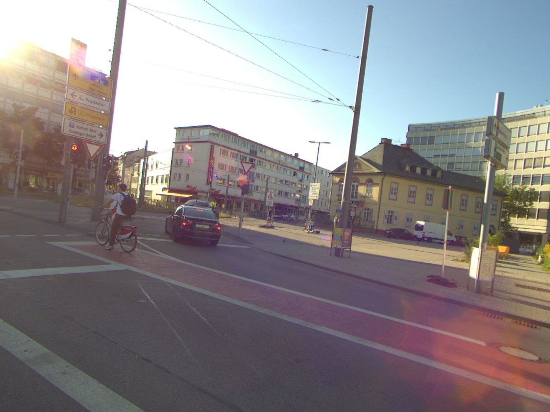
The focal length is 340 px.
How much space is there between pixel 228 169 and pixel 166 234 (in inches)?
2208

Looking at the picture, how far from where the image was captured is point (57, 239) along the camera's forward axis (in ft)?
31.3

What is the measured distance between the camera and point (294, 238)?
2389 centimetres

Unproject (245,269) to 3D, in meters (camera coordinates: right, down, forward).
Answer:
(-0.82, 1.68, 9.28)

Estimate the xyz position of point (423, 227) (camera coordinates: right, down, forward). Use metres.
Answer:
(18.90, 2.59, 43.49)

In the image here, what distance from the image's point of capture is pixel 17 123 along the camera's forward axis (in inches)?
1623

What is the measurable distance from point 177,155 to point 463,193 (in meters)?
53.7

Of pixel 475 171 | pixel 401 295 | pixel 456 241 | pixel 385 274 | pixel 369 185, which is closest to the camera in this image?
pixel 401 295

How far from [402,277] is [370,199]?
138ft

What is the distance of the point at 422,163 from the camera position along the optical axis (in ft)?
190

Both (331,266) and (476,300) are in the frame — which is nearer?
(476,300)

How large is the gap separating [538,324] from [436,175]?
2085 inches

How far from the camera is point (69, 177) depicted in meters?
50.9

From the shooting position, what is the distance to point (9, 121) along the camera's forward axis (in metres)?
40.6

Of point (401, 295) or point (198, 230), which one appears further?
point (198, 230)

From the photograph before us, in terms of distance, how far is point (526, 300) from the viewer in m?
9.89

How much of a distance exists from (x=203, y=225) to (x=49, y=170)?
49.0 m

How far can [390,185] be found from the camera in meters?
51.6

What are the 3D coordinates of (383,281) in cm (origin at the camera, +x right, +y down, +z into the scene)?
(322, 216, 1014)

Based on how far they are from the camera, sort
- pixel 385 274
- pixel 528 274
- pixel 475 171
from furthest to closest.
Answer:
pixel 475 171 > pixel 528 274 > pixel 385 274

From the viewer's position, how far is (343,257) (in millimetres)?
15136

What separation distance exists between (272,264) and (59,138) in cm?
4684
